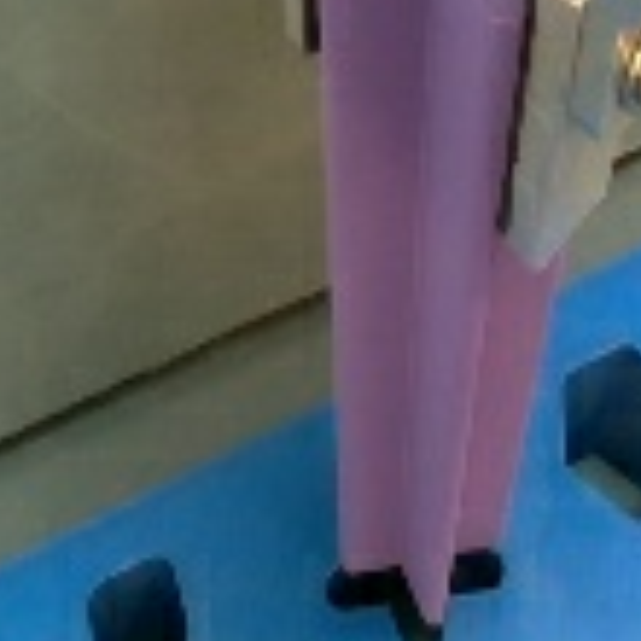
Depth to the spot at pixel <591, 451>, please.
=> 29.8 cm.
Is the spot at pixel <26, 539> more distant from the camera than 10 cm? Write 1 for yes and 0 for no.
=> 1
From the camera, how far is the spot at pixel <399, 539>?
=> 21.0 cm.
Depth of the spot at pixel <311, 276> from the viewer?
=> 33.4 cm.
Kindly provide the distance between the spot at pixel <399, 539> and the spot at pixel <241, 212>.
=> 13.9 cm.
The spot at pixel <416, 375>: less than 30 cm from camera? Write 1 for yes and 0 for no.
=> 1
